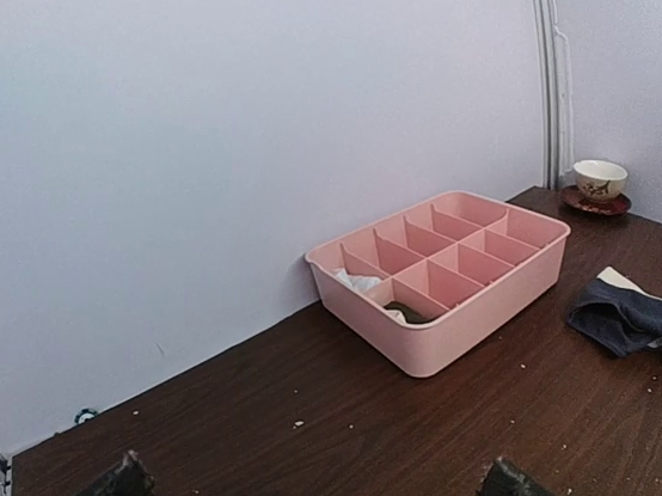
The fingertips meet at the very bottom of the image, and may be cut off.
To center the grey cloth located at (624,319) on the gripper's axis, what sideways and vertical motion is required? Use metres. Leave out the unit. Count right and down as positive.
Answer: 0.357, 0.103
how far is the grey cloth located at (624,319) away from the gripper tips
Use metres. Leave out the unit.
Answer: 0.450
